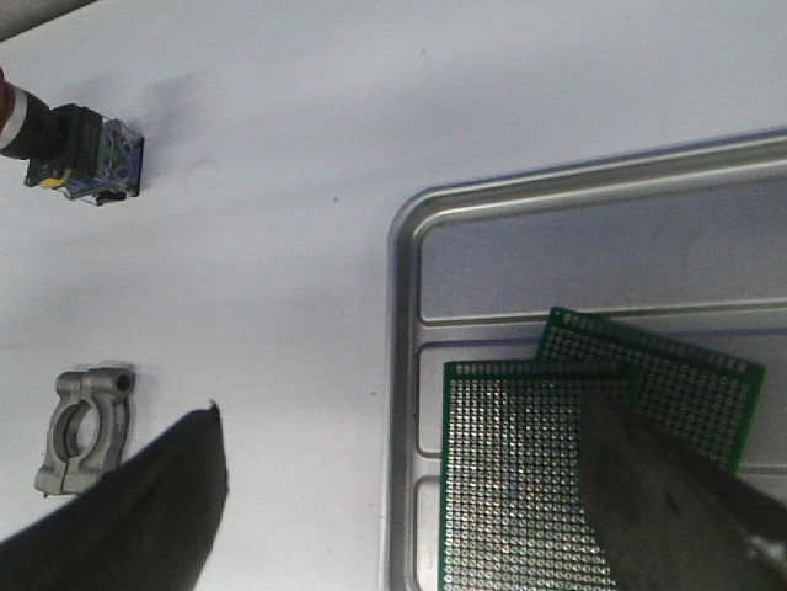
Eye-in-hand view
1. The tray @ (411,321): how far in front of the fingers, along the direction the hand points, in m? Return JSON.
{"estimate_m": 0.102}
